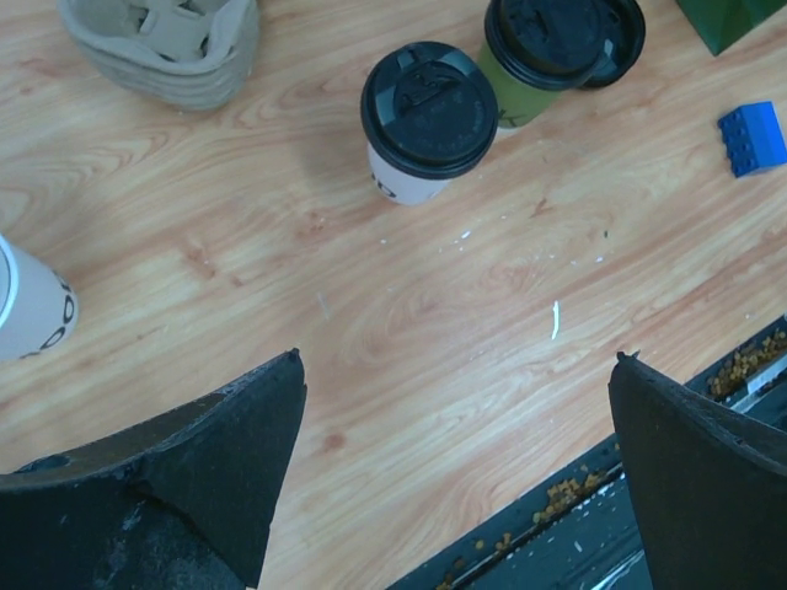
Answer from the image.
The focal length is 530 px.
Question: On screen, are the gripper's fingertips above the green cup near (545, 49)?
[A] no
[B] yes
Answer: [A]

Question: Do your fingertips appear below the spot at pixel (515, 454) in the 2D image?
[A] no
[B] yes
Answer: [A]

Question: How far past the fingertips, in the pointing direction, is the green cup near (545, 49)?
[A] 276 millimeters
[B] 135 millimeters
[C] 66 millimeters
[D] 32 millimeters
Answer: [A]

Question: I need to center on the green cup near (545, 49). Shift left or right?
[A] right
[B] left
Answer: [A]

